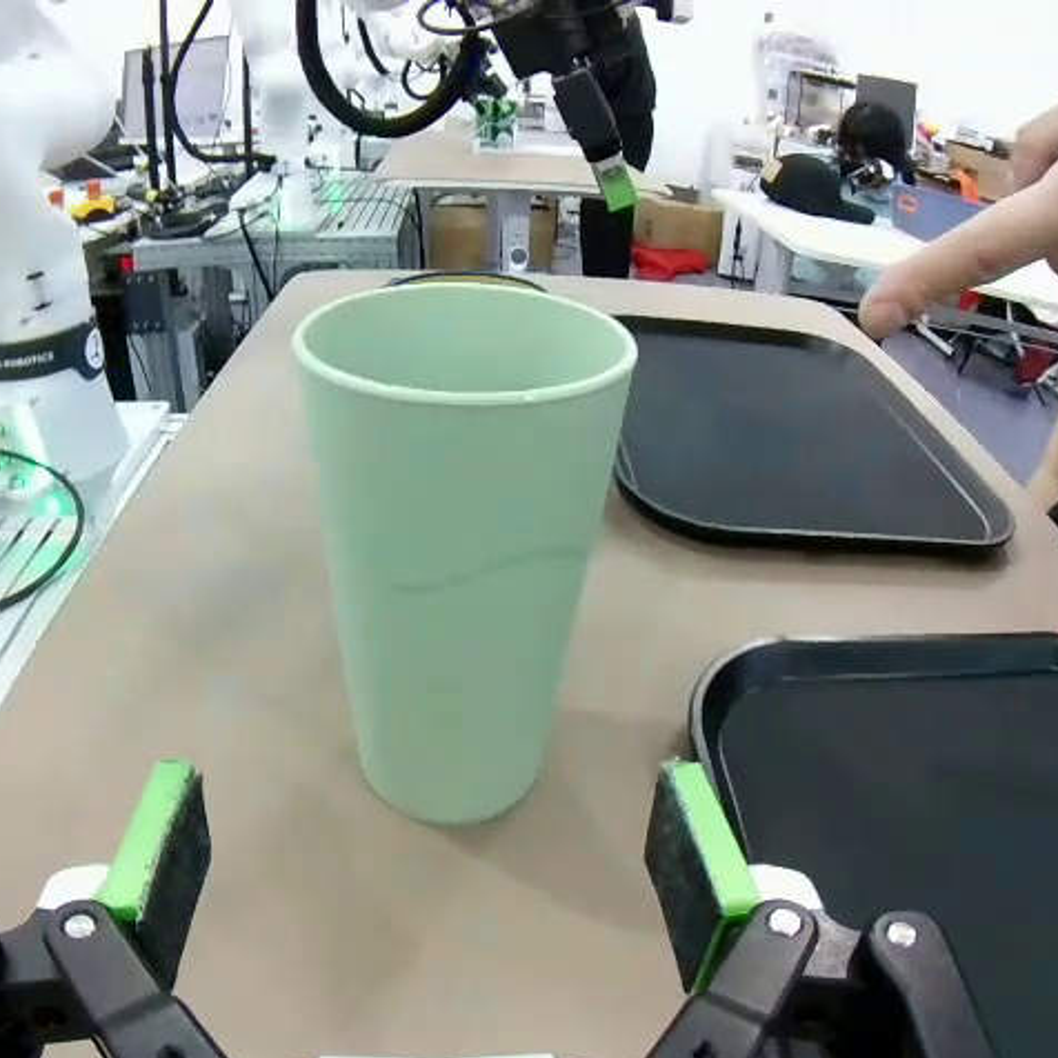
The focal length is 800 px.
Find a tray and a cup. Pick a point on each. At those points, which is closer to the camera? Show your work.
Tray: pixel (947, 779), depth ≈ 26.5 cm
Cup: pixel (463, 405), depth ≈ 16.5 cm
Depths: 16.5 < 26.5
Closer to the camera: cup
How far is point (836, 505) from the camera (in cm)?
43.5
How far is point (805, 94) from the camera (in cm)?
400.2
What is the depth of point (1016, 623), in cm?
34.9
